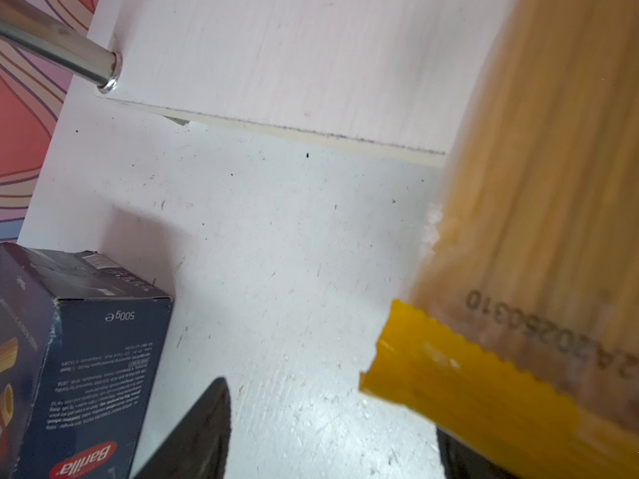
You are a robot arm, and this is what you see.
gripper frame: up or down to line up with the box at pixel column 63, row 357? down
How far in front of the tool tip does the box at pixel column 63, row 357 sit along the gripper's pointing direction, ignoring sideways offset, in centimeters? 7.7 cm
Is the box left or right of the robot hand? left
